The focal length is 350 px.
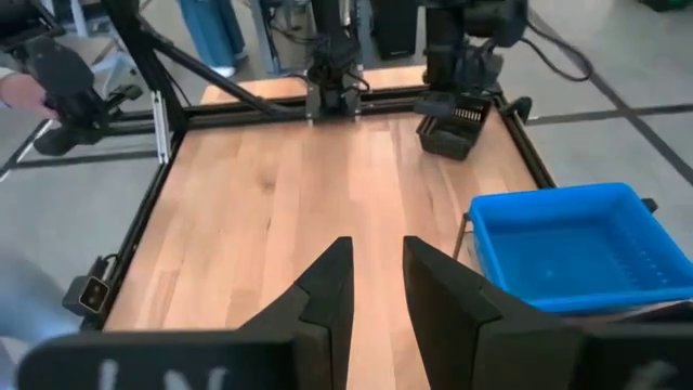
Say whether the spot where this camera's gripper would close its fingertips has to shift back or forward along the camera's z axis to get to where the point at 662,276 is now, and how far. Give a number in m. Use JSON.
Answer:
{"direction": "forward", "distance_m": 0.190}

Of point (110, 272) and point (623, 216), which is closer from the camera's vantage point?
point (623, 216)

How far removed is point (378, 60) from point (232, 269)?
2.17m

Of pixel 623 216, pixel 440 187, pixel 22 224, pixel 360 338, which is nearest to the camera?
pixel 623 216

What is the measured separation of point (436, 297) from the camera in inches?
3.04

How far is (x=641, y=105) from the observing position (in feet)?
6.39

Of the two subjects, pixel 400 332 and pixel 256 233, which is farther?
pixel 256 233

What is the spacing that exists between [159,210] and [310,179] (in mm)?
297

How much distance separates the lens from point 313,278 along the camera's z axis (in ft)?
0.25

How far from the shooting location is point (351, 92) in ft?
2.66

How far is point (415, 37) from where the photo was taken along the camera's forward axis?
93.24 inches

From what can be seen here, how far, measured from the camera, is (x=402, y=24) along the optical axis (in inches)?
89.38

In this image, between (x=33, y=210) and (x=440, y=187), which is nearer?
(x=440, y=187)

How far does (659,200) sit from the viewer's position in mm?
1512

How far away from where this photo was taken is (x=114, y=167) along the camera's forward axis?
2153 millimetres

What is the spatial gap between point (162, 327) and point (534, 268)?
0.51m

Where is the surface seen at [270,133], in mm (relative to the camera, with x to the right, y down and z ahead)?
(-177, -138, 805)

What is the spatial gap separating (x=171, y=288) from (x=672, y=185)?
6.611ft

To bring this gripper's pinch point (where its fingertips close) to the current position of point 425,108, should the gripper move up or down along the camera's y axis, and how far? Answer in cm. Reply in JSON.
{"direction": "up", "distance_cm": 16.4}

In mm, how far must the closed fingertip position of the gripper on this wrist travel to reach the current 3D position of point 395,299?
432

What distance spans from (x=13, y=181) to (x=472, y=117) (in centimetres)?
272.9

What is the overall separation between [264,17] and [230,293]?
192.6 centimetres

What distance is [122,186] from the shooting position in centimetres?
202.8

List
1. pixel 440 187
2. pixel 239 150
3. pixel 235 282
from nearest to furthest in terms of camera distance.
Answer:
pixel 235 282 → pixel 440 187 → pixel 239 150

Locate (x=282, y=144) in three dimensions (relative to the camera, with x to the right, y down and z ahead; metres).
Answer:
(-0.144, -0.109, 0.775)

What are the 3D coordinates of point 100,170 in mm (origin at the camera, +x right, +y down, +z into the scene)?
(-1530, -146, 2150)

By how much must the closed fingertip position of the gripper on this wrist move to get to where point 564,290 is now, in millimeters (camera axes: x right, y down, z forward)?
(195, 73, 221)
